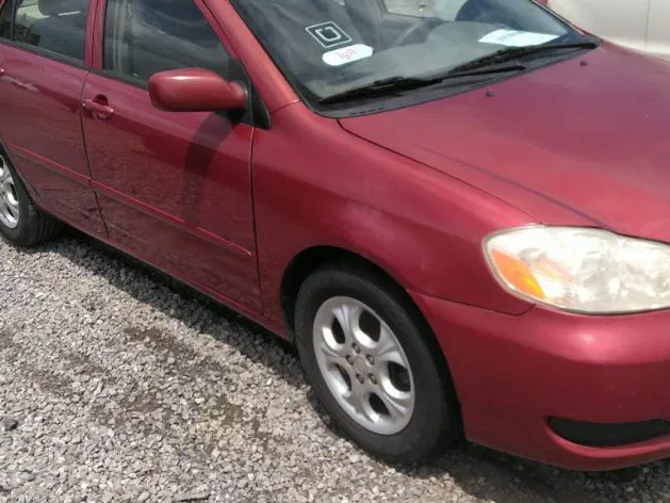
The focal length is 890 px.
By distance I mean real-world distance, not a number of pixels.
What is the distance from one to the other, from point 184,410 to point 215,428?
0.63 feet

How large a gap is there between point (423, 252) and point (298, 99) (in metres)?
0.78

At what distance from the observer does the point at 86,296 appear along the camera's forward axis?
445cm

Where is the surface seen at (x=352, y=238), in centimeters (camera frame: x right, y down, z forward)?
(5, -4, 265)

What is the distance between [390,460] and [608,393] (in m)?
0.89

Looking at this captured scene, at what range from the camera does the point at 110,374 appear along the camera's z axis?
371cm

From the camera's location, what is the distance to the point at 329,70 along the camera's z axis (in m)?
3.05

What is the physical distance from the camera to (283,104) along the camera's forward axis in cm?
295

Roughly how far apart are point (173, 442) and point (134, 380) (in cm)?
51

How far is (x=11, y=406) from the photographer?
3.57m

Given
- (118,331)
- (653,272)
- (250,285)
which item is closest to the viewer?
(653,272)

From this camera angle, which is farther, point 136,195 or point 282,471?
point 136,195

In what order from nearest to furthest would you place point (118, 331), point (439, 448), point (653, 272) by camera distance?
point (653, 272)
point (439, 448)
point (118, 331)

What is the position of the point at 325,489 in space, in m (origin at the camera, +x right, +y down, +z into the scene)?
(-0.03, 0.76, 2.89)

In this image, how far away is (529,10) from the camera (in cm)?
378

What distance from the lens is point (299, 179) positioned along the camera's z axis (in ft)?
9.27

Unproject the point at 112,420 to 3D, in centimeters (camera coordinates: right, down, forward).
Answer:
(-83, 63, 339)

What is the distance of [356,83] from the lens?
3022mm

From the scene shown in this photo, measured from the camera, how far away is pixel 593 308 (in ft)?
7.50

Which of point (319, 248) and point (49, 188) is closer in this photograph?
point (319, 248)

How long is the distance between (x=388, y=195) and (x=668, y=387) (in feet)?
3.04

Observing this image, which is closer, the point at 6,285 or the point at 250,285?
the point at 250,285

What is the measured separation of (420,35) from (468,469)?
1585 millimetres
